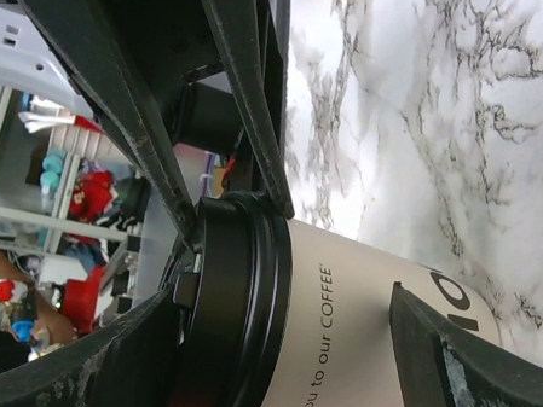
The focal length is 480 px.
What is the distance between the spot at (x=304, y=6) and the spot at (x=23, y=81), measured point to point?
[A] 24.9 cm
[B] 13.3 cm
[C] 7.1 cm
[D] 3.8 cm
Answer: A
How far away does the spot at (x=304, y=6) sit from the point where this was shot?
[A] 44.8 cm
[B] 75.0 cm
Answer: A
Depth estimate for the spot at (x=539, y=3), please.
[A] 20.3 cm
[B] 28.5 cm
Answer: A
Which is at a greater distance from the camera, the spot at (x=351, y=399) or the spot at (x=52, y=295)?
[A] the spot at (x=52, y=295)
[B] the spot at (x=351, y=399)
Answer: A
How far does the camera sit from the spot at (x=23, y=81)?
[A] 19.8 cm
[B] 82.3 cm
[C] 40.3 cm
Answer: C
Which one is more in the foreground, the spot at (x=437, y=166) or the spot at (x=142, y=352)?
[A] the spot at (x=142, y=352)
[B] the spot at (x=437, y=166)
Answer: A
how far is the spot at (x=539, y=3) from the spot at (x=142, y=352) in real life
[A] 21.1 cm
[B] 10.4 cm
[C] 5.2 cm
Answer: A
